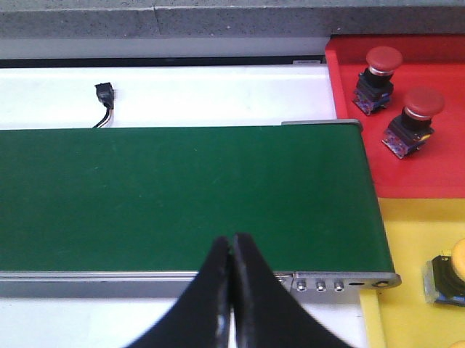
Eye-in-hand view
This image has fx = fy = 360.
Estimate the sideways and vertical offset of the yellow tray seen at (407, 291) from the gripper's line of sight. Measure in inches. right by 6.1, then down by 5.8
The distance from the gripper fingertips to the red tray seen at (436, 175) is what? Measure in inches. 13.8
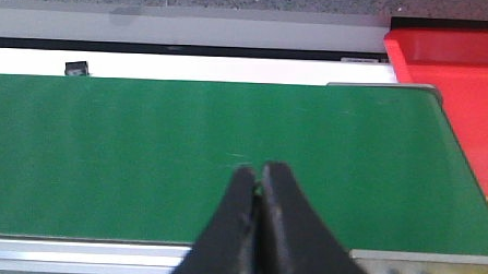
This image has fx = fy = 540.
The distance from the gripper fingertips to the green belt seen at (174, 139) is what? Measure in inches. 8.3
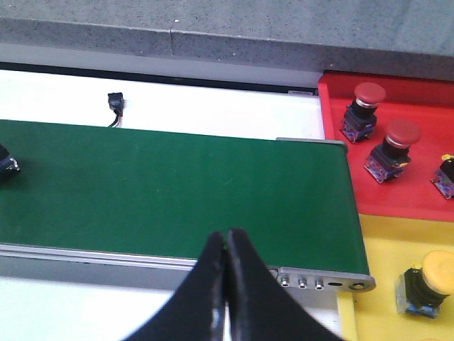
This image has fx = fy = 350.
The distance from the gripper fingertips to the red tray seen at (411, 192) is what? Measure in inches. 15.1
